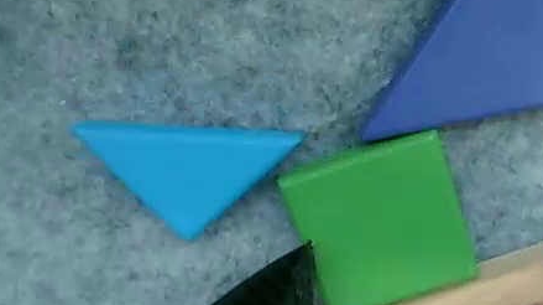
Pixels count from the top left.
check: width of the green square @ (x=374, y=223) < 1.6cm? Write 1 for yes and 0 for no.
0
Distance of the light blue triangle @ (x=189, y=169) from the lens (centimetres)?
roughly 11.7cm
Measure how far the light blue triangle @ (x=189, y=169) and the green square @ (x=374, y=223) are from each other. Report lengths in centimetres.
roughly 4.1cm
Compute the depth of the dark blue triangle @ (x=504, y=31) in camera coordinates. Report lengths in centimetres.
roughly 11.0cm
